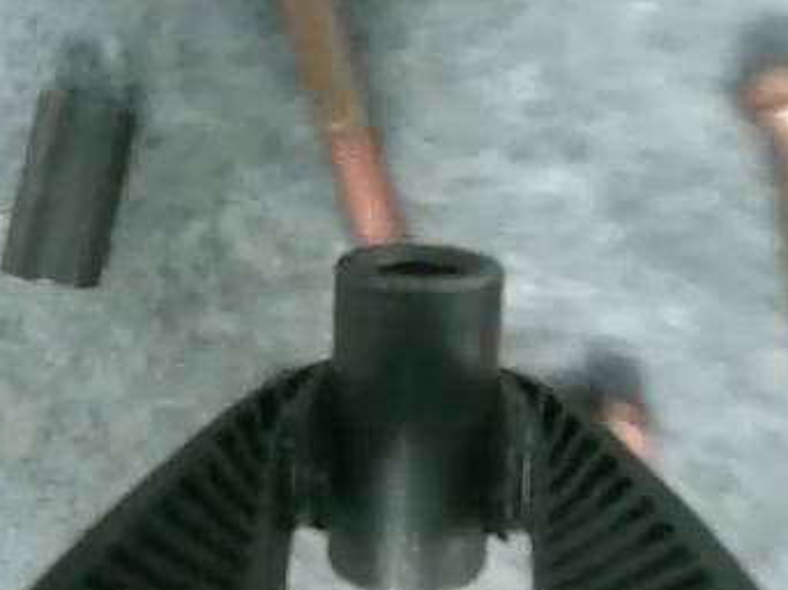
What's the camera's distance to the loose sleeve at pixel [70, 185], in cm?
Roughly 18.8 cm.
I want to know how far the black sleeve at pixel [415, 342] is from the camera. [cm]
Roughly 11.4 cm.
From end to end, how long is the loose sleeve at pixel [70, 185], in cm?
Roughly 4.7 cm.
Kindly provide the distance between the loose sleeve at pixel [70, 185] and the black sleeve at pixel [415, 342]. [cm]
Roughly 10.1 cm.
